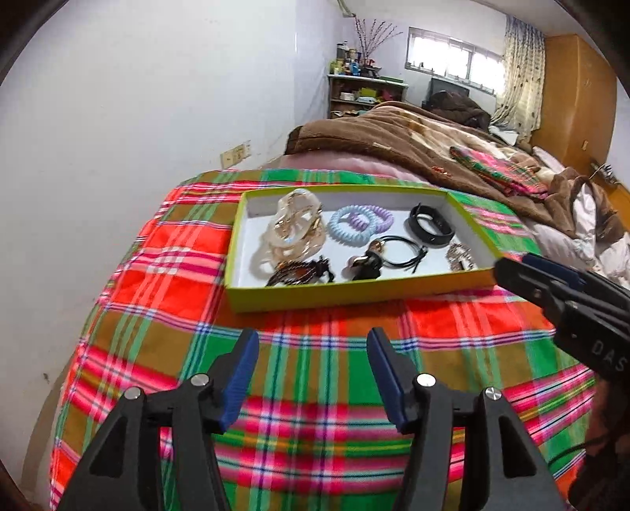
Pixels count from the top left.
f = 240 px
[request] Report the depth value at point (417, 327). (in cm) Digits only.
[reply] 18.2
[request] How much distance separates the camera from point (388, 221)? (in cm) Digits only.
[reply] 26.6
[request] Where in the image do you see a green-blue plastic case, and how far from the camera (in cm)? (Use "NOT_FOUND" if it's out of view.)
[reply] NOT_FOUND
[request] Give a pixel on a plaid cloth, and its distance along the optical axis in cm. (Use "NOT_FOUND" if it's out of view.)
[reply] (315, 393), 14.6 cm
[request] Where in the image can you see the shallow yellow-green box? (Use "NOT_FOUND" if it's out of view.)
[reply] (354, 293)
